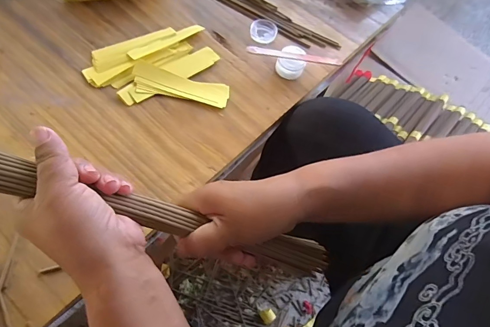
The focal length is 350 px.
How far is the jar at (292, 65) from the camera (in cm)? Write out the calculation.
Edges: (290, 45), (290, 80)
Actual size ~ 4.7 cm
Apparent size = 80 - 45 = 35 px
Distance from the camera = focal length * actual size / apparent size = 350 * 4.7 / 35 = 47.0 cm
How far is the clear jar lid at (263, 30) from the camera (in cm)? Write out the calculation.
Edges: (249, 32), (277, 32)
Actual size ~ 4.0 cm
Apparent size = 277 - 249 = 28 px
Distance from the camera = focal length * actual size / apparent size = 350 * 4.0 / 28 = 50.0 cm
